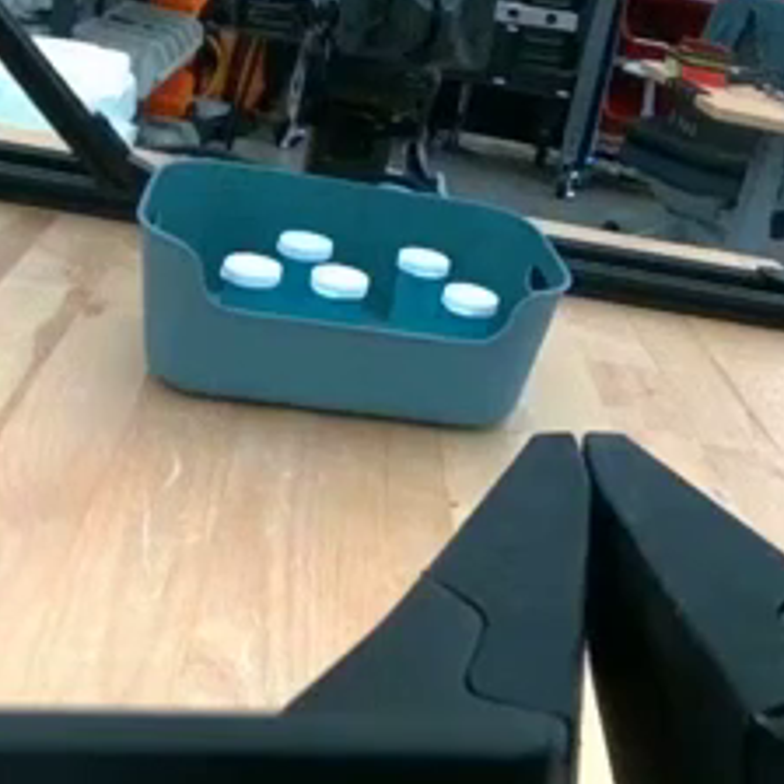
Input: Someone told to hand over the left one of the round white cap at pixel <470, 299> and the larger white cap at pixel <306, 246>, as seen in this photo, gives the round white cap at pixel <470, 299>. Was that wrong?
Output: yes
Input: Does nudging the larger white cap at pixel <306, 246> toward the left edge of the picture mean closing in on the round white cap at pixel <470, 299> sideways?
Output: no
